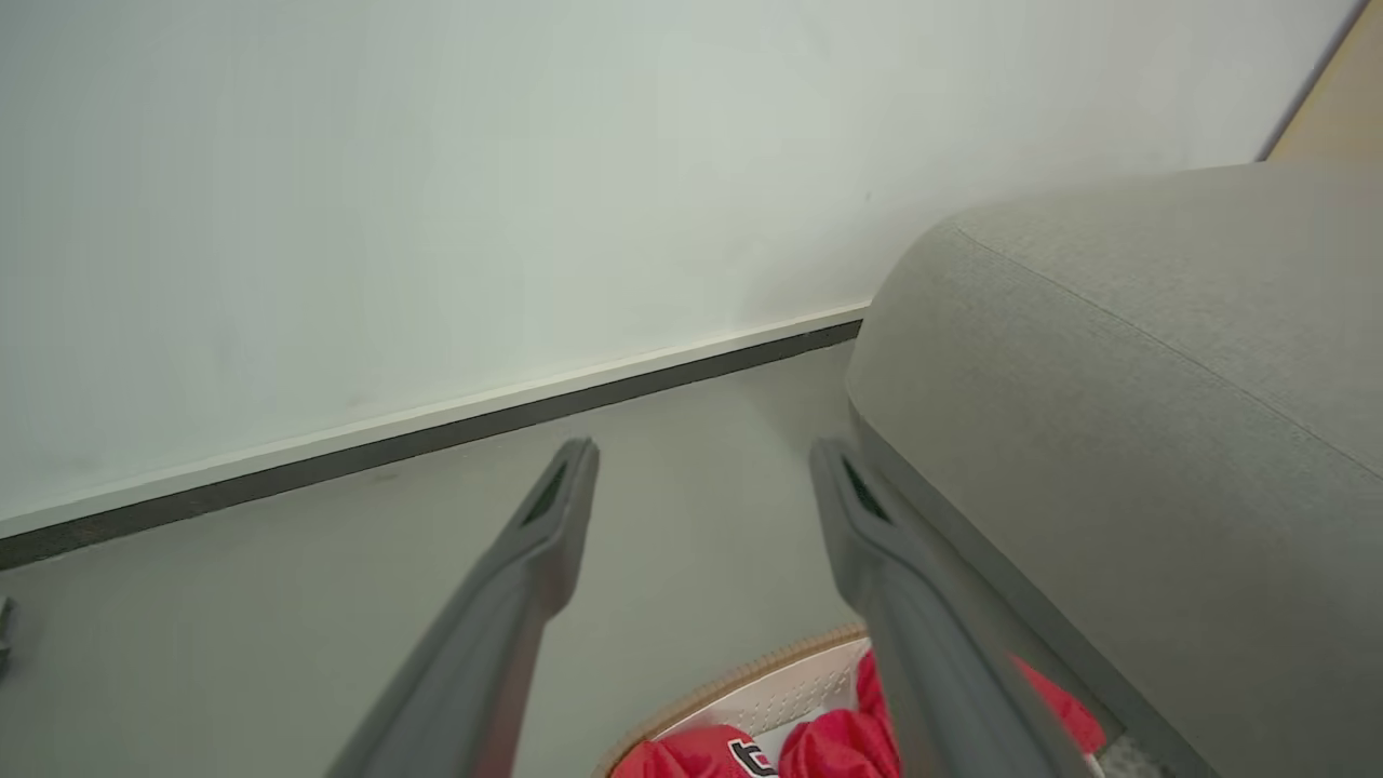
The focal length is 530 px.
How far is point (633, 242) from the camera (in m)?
0.60
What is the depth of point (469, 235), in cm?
51.4
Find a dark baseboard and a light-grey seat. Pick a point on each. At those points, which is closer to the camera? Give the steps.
Dark baseboard: at (117, 522), depth ≈ 51.4 cm
Light-grey seat: at (1116, 365), depth ≈ 36.9 cm
Compare the depths: 36.9 < 51.4
Answer: light-grey seat
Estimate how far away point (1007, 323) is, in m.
0.43
